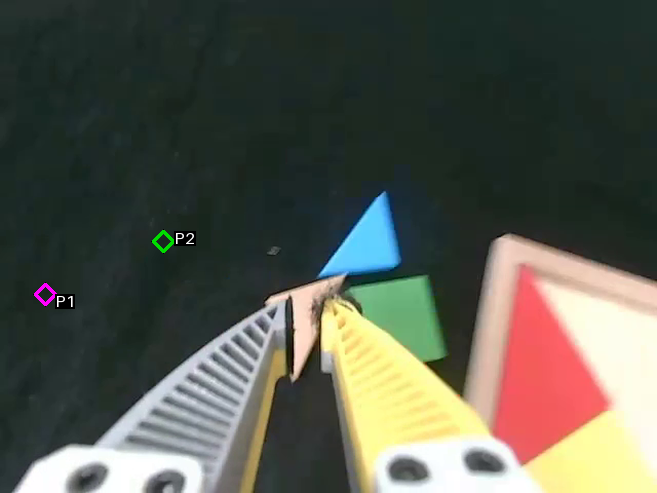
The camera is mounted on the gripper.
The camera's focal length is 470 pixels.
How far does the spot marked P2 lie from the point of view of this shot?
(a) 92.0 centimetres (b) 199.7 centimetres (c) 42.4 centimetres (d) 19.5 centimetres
d
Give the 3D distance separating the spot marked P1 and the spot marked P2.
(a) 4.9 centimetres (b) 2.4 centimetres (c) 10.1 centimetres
a
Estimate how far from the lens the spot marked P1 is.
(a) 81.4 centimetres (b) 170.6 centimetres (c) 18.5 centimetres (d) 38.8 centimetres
c
